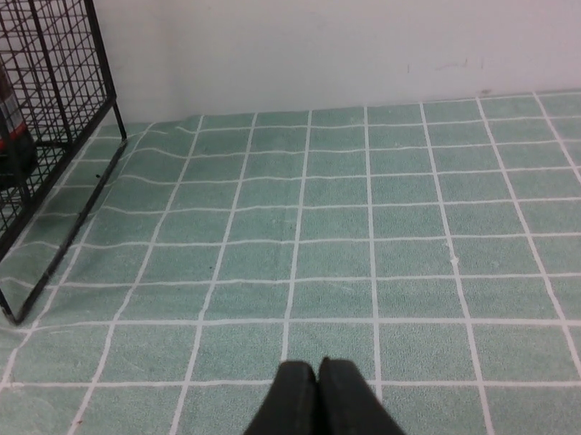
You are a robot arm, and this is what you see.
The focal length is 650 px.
<question>distance from the surface at (x=514, y=264) to the surface at (x=470, y=120) (inches)? A rough figure will do. Just the number.</question>
<answer>7</answer>
<question>Roughly how much farther back than the surface at (x=430, y=343) is the surface at (x=309, y=96) (inches)? A rough figure will do. Just the number.</question>
<answer>10</answer>
<question>camera to the surface at (x=514, y=264) distance pls
I need it in inches. A rough figure will do. Just the number.</question>
<answer>15</answer>
<question>What's farther from the viewpoint: the surface at (x=150, y=375) or the surface at (x=470, y=120)?</question>
<answer>surface at (x=470, y=120)</answer>
<question>What depth does the camera see the surface at (x=349, y=149) at (inches)? A rough figure will do. Just the number.</question>
<answer>20</answer>
<question>I'd like to know the distance between the surface at (x=182, y=31) and the surface at (x=349, y=149). I need it in inches. A rough figure will do. Just the number.</question>
<answer>7</answer>
